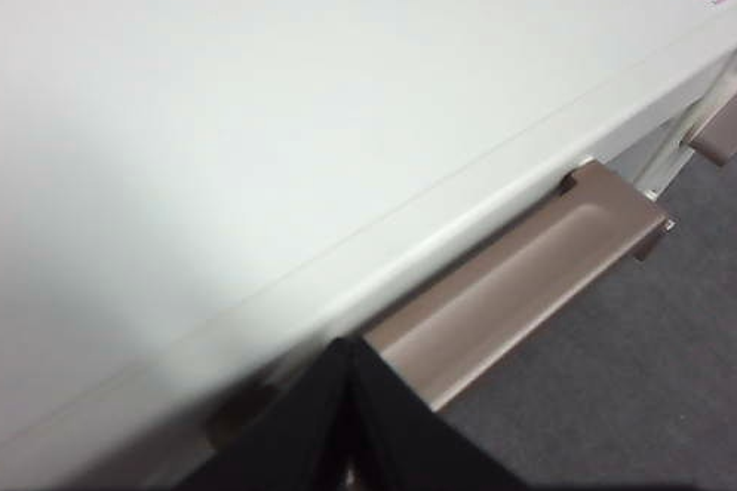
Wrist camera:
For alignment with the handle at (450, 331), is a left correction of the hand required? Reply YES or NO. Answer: NO
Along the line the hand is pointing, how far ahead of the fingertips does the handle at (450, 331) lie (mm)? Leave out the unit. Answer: 32
